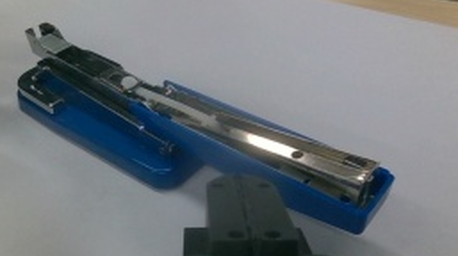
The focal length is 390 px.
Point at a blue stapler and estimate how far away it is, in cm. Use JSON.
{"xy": [157, 128], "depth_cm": 17.6}
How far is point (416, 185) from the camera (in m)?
0.17
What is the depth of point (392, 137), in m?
0.20
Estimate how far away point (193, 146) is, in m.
0.17
